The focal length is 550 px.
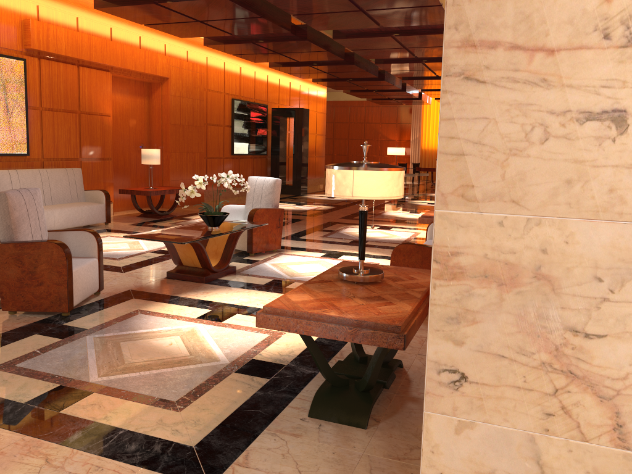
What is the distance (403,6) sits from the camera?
732cm

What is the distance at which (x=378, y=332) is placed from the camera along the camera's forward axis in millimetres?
2397

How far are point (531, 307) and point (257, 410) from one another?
1804 mm

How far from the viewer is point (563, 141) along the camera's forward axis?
140cm

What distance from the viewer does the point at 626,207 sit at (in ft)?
4.49

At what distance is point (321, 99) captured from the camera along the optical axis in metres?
20.1

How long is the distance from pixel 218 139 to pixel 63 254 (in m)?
9.65

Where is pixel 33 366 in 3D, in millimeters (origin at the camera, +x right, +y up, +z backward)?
(-1718, -920, -3328)

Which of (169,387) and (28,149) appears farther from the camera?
(28,149)

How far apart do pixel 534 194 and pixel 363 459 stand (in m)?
1.55

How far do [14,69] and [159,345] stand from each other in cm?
628

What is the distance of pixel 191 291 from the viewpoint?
5125 millimetres

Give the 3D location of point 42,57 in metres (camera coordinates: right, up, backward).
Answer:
(-4.29, 2.48, -8.59)

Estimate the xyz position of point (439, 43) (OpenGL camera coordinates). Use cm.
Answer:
(221, 306, -976)

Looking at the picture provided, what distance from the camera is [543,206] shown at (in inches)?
56.6

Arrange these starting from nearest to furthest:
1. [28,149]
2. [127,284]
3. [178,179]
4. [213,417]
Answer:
[213,417] < [127,284] < [28,149] < [178,179]

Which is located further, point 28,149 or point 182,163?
point 182,163

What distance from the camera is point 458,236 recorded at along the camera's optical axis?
60.0 inches

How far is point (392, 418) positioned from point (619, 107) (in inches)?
78.2

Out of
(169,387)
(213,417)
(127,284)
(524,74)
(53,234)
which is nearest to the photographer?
(524,74)

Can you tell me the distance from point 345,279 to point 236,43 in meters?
8.23

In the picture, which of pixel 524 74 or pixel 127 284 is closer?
pixel 524 74

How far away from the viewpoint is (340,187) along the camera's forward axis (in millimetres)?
2981
